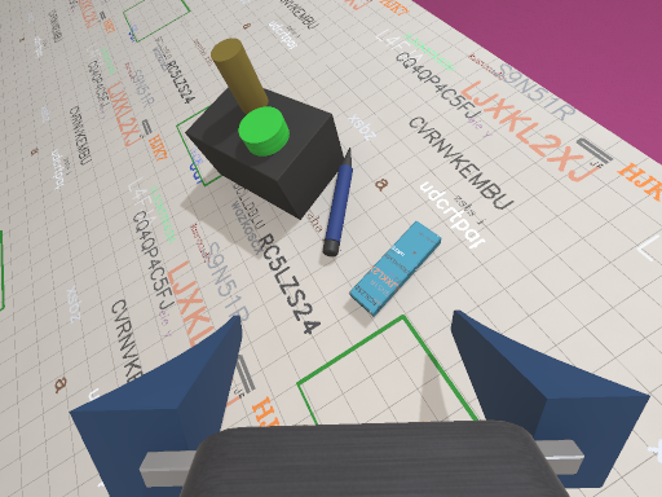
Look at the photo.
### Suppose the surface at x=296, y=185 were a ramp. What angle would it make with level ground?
90°

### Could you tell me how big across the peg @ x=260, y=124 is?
30 mm

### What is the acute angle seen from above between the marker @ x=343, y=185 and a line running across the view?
80°

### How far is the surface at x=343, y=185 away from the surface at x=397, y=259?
69 mm

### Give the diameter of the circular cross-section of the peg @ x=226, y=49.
20 mm

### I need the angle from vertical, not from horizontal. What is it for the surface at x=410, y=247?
90°

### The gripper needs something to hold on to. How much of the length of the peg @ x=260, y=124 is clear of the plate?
12 mm

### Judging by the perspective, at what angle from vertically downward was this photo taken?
27°

